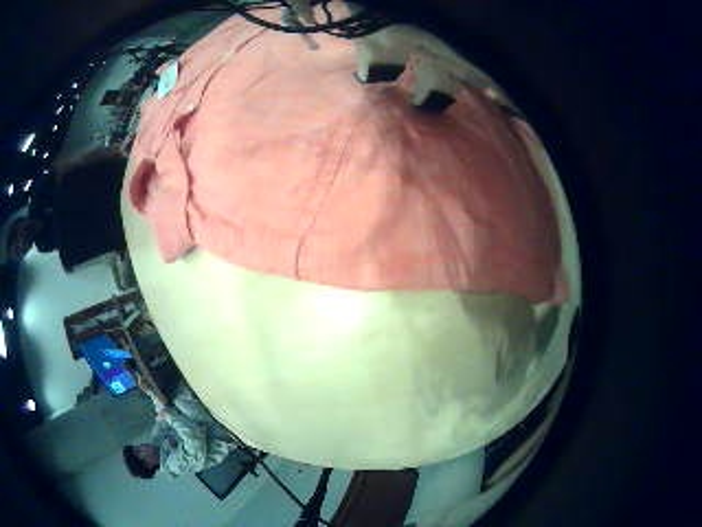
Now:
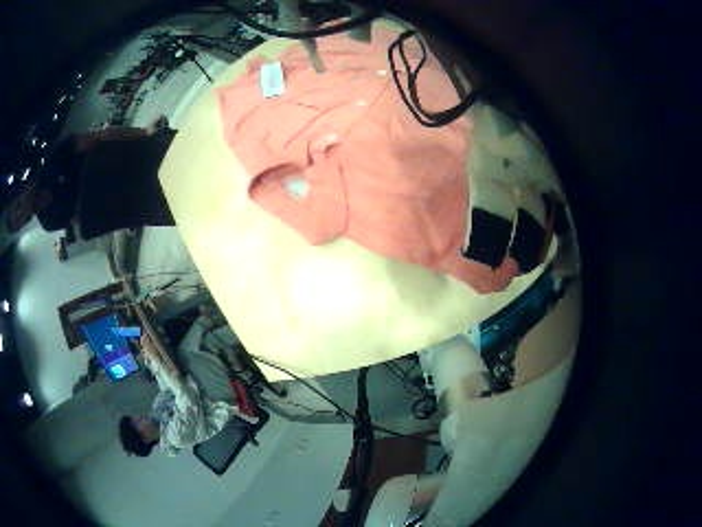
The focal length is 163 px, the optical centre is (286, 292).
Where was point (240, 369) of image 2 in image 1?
hidden
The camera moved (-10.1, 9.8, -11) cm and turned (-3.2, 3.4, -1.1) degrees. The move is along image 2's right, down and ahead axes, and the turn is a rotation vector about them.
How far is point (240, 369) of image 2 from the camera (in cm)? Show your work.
In image 1: hidden, so can't triangulate
Estimated depth ≈ 171.4 cm
